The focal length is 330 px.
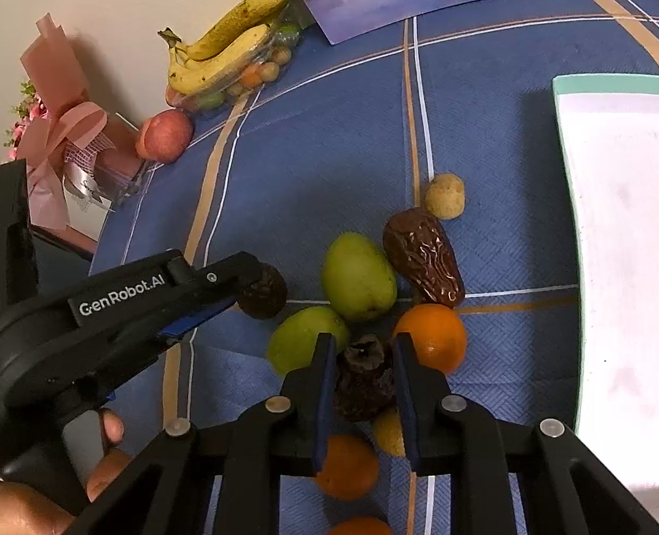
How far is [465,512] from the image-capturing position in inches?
1.66

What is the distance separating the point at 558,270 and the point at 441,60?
0.609 ft

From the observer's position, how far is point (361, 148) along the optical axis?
0.724 ft

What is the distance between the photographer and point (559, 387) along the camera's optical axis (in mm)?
113

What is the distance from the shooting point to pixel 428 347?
5.06 inches

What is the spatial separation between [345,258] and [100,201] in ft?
1.606

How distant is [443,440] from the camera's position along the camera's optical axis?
65 mm

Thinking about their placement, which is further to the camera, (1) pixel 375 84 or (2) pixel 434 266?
(1) pixel 375 84

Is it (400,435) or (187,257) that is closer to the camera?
(400,435)

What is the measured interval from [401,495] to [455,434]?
0.336ft

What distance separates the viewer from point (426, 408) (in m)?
0.075

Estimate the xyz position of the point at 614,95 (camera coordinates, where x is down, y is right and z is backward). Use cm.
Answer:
(-9.8, 15.9, -11.2)

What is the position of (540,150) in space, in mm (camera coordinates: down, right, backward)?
(-67, 118, -149)

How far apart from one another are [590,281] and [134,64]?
64.2 centimetres

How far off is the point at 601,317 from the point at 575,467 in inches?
3.76

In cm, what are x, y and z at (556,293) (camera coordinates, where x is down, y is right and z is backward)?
(1.3, 10.6, -12.7)

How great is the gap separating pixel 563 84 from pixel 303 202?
0.623 ft

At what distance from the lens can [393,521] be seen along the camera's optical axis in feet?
0.425

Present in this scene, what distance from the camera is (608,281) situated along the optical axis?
11.0 cm

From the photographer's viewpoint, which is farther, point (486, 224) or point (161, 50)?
point (161, 50)

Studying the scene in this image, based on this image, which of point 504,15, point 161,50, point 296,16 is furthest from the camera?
point 161,50

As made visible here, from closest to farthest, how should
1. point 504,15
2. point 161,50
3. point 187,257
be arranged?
point 504,15
point 187,257
point 161,50

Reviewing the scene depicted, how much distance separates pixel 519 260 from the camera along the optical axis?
14.2 centimetres
